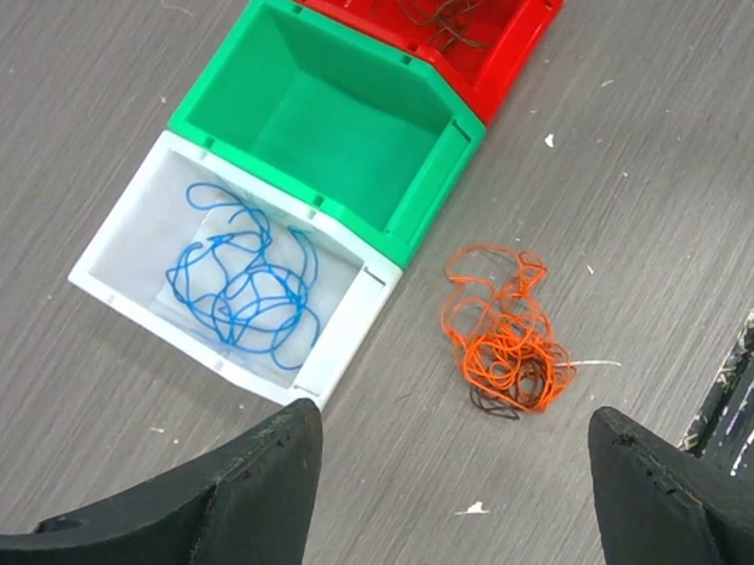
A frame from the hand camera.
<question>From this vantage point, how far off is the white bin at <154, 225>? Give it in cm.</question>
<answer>42.3 cm</answer>
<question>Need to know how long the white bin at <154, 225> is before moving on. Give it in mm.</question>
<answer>186 mm</answer>
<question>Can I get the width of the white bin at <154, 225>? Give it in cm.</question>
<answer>11.9 cm</answer>
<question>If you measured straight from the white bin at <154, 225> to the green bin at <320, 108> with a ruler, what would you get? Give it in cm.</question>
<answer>15.8 cm</answer>
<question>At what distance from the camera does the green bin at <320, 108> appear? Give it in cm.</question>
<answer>48.3 cm</answer>
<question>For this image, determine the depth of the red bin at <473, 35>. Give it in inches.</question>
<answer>19.0 in</answer>
